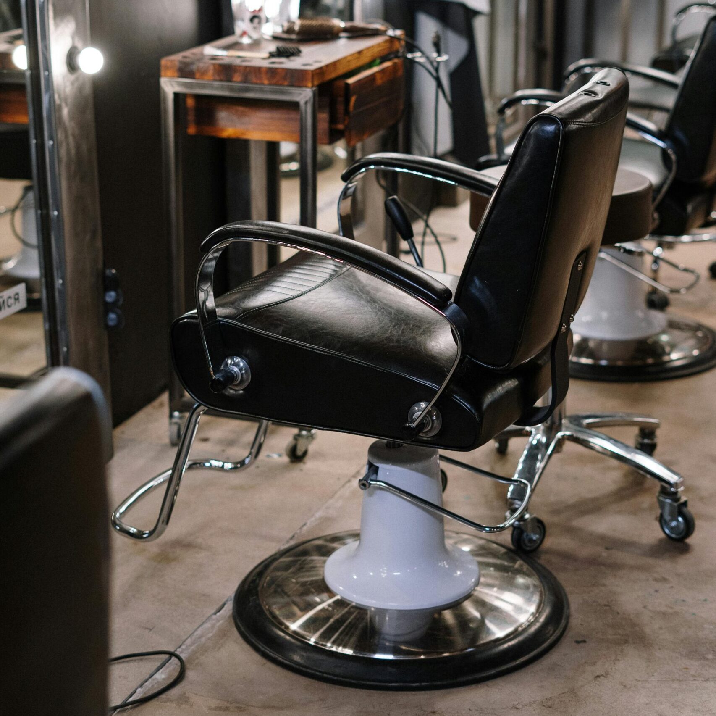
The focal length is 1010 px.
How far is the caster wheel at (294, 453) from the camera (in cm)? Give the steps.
Opposite edges: (286, 451), (308, 451)
Physical span across the view ≈ 5.3 cm
Span in the image = 308 - 286 = 22 px
Depth = focal length * physical span / span in the image = 1010 * 5.3 / 22 = 243.3 cm
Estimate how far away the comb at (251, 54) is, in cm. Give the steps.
Opposite edges: (203, 51), (301, 52)
Physical span across the view ≈ 22.7 cm
Span in the image = sqrt((301 - 203)^2 + (52 - 51)^2) = 98 px
Depth = focal length * physical span / span in the image = 1010 * 22.7 / 98 = 233.9 cm
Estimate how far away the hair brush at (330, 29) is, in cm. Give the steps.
Opposite edges: (270, 32), (389, 26)
Physical span across the view ≈ 30.6 cm
Span in the image = sqrt((389 - 270)^2 + (32 - 26)^2) = 119 px
Depth = focal length * physical span / span in the image = 1010 * 30.6 / 119 = 259.7 cm
